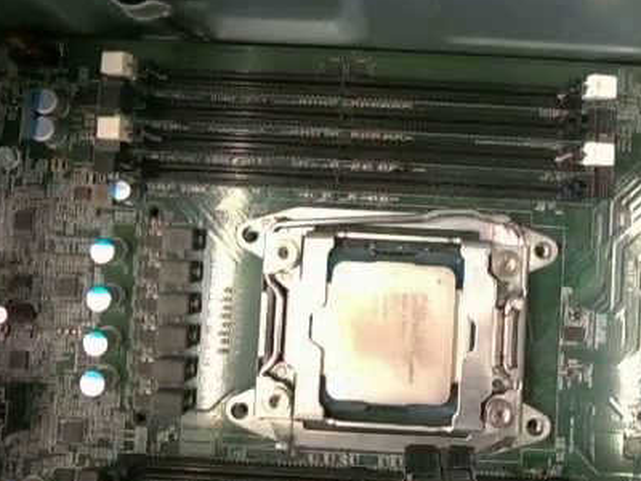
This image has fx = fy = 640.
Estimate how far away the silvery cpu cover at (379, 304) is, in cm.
20.1
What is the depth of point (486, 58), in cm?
20.6
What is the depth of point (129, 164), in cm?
19.4
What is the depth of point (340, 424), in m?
0.196
